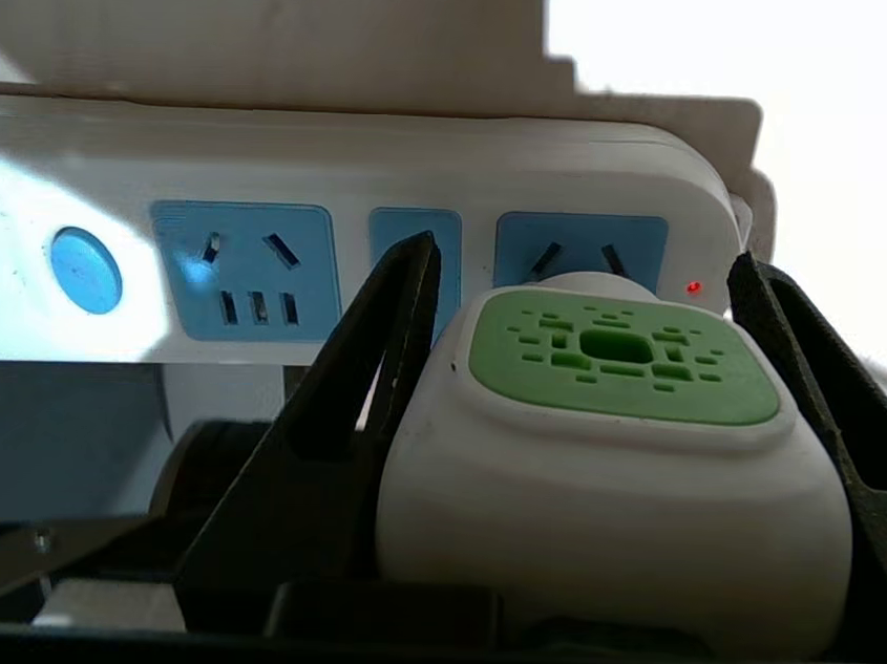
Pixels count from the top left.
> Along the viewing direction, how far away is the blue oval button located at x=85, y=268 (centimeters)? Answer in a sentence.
That's 14.6 centimetres.
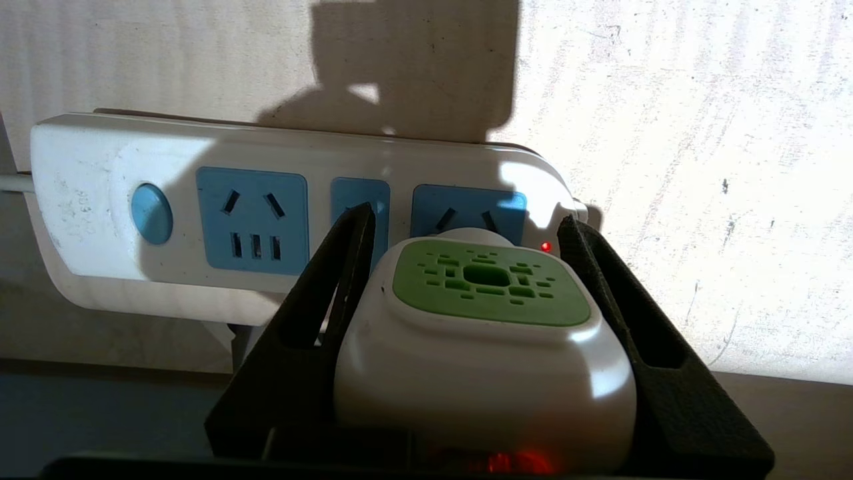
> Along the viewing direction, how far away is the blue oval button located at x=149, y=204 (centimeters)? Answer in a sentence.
That's 14.7 centimetres.
